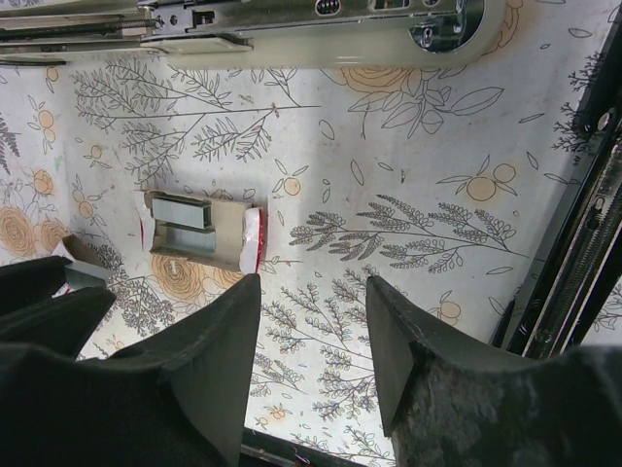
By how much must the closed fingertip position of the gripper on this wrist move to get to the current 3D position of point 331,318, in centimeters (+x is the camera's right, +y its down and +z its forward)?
(1.0, 2.6, 6.0)

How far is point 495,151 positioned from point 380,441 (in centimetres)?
17.2

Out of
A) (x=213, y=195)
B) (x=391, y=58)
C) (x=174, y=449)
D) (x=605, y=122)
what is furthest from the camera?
(x=213, y=195)

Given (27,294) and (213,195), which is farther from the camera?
(213,195)

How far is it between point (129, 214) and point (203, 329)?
17.7cm

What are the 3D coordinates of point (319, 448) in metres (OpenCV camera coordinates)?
(0.003, 0.133, 0.239)

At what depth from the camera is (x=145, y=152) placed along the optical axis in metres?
0.22

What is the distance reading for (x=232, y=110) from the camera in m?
0.19

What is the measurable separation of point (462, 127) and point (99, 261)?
240 mm

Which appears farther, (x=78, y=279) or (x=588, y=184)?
(x=78, y=279)

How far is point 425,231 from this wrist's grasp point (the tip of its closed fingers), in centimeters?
6.4

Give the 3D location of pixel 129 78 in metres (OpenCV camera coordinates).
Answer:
(-0.103, -0.089, 0.210)

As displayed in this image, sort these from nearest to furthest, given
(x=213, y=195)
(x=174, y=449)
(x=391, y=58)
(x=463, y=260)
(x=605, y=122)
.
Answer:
(x=174, y=449) < (x=605, y=122) < (x=391, y=58) < (x=463, y=260) < (x=213, y=195)

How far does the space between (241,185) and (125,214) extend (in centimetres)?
8.8

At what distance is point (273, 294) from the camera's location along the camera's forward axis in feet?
0.71

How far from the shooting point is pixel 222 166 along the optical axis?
0.674 feet

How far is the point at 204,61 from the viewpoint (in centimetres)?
19.1

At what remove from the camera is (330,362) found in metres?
0.22

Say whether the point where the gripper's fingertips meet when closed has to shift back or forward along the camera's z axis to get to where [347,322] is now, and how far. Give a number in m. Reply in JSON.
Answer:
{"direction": "forward", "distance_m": 0.057}

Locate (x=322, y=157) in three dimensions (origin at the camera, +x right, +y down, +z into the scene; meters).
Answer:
(0.004, -0.039, 0.185)

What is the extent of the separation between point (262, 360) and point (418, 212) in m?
0.13

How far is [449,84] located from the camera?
0.516 ft

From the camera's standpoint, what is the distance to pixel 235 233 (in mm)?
211

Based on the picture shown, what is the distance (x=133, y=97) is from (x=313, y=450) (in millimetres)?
240

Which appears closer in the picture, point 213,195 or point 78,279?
point 78,279

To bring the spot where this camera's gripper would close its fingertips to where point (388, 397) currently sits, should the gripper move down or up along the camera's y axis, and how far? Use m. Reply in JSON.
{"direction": "down", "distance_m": 0.025}

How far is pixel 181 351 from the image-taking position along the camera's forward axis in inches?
2.96
